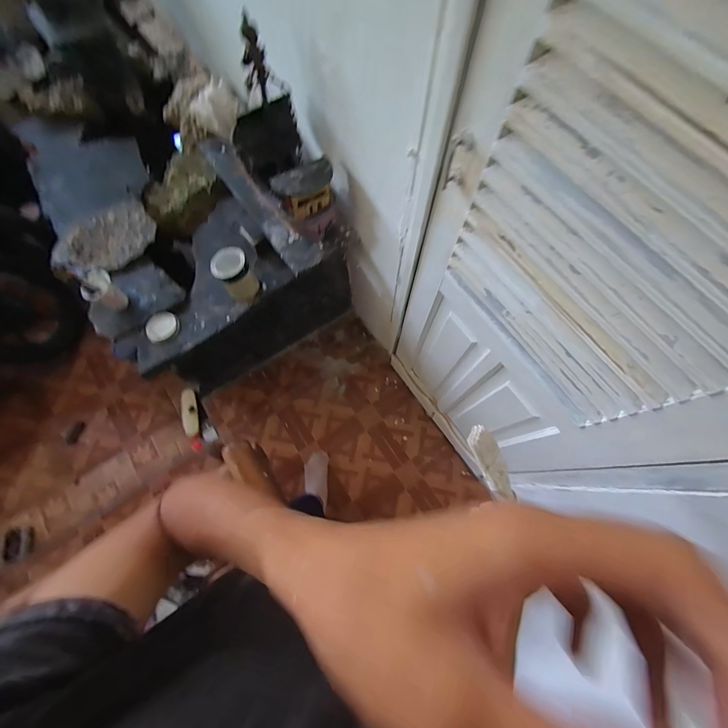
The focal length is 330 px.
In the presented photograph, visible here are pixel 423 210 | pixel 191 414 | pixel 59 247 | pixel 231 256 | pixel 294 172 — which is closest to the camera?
pixel 423 210

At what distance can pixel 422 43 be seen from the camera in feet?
1.65

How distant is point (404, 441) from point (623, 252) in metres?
1.16

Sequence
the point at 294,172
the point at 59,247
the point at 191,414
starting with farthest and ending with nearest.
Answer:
the point at 191,414 > the point at 59,247 > the point at 294,172

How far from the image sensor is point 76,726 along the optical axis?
0.17 meters

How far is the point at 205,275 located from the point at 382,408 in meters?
0.89

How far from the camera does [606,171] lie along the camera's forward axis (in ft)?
1.28

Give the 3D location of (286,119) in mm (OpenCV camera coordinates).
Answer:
(-207, -652, 883)

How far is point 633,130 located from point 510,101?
0.526 feet

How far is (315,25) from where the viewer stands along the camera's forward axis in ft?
2.27

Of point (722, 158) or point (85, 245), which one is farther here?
point (85, 245)

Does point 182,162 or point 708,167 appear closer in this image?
point 708,167

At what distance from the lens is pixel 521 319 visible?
0.65 meters

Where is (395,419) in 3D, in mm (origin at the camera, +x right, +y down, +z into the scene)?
(142, 247, 1486)

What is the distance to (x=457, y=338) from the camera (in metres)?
0.92

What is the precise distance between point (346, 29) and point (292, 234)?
21.89 inches

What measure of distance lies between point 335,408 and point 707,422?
1238mm

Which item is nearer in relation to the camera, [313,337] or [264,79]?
[264,79]

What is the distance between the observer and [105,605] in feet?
0.71

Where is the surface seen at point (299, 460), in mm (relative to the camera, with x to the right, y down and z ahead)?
(-290, 433, 1487)

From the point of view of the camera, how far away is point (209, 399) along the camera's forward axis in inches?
60.46

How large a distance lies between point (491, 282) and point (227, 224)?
1.02m

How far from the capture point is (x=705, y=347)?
396mm
